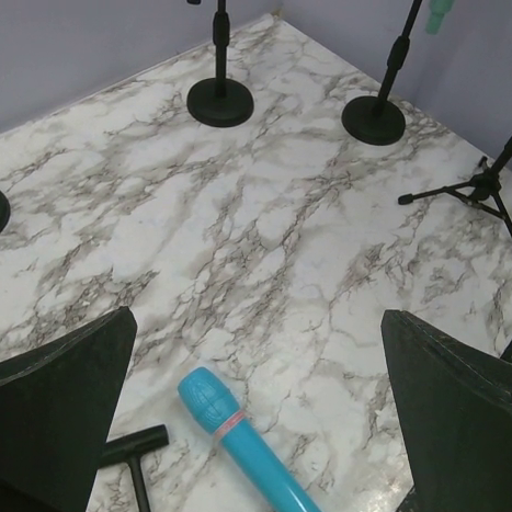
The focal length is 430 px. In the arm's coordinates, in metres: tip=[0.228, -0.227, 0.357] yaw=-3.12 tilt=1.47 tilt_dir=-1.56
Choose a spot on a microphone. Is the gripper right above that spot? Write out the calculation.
Microphone: pixel (208, 400)
Where the gripper would land: (231, 474)
Error right in the image ≈ -0.028 m
Error up in the image ≈ 0.060 m
Image right, in the arm's axes = (cos(yaw), sin(yaw)) = (cos(-3.12), sin(-3.12)) = (-1.000, -0.022)
Image up, in the arm's axes = (-sin(yaw), cos(yaw)) = (0.022, -1.000)
Move = error right × image right + error up × image up = -0.028 × (-1.000, -0.022) + 0.060 × (0.022, -1.000) = (0.029, -0.059) m
Target = tip + move = (0.228, -0.227) + (0.029, -0.059) = (0.257, -0.286) m
Length of the move = √(0.029² + (-0.059)²) = 0.066 m
Lined up (within 0.02 m)? 0.066 ≥ 0.02, so no
